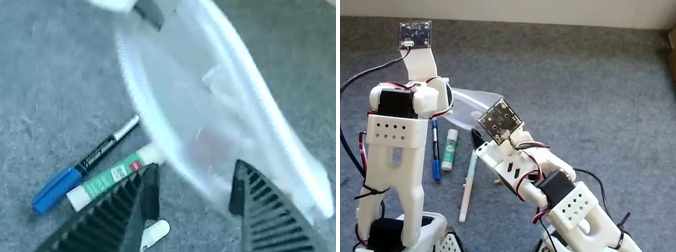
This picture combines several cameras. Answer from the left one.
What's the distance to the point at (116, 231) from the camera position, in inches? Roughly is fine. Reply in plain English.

From where the picture was taken, the point at (116, 231) is about 4 inches away.

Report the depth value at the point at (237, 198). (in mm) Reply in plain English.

Seen from the camera, the point at (237, 198) lies at a depth of 116 millimetres.

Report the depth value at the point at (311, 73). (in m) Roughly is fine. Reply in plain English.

The camera sees the point at (311, 73) at a depth of 0.36 metres.

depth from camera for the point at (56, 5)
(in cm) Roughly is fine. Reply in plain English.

The point at (56, 5) is at a depth of 38 centimetres.

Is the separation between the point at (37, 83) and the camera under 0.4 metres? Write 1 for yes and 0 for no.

1

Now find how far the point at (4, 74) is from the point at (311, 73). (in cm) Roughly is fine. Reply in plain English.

The point at (311, 73) and the point at (4, 74) are 30 centimetres apart.

